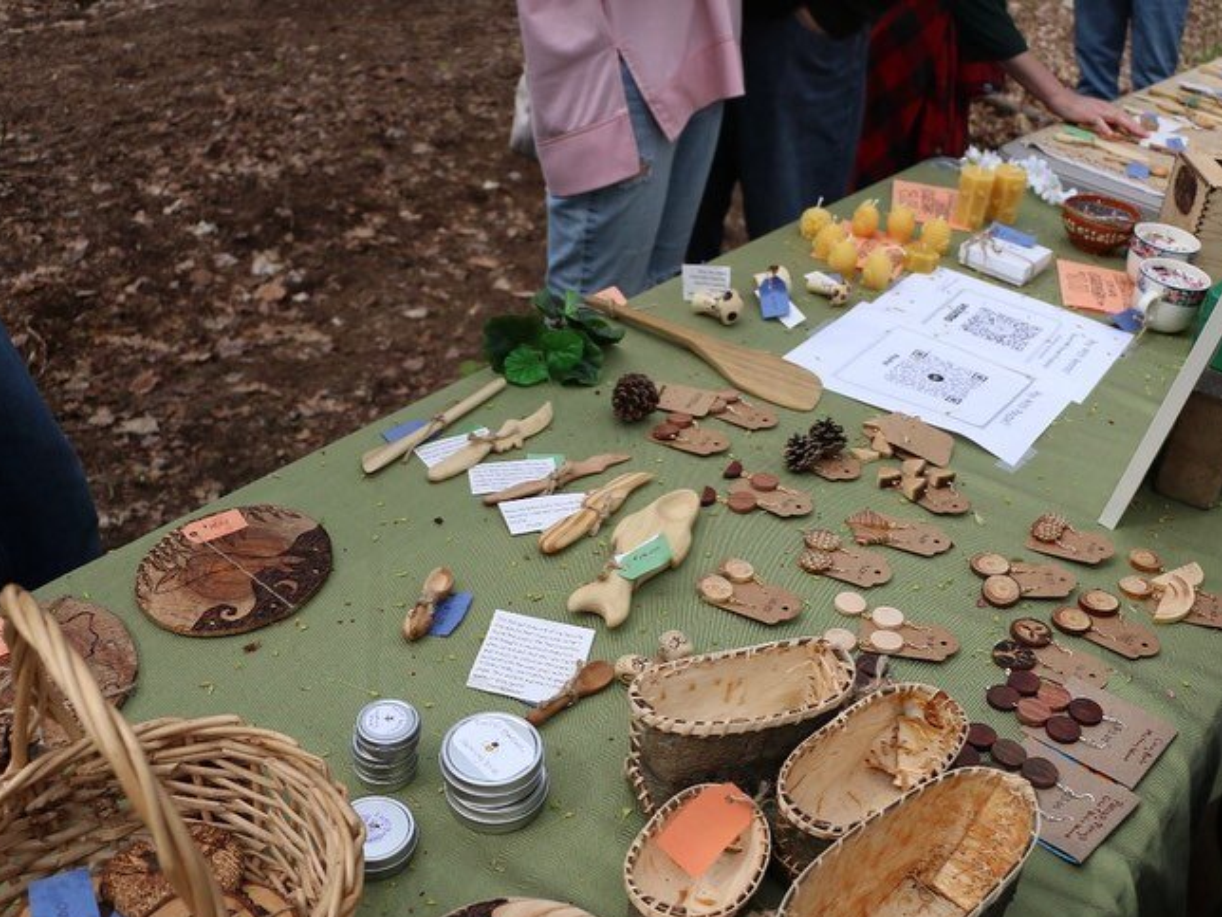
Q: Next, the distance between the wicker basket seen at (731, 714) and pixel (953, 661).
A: Around 0.24 m.
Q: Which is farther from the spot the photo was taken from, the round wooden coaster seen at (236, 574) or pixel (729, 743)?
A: The round wooden coaster seen at (236, 574).
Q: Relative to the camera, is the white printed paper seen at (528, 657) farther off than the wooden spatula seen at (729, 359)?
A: No.
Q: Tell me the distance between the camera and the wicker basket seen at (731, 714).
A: Around 1.11 m.
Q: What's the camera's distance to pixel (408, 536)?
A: Around 1.31 m.
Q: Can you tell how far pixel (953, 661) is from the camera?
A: Around 1.23 m.
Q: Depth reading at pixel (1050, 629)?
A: Around 1.26 m.
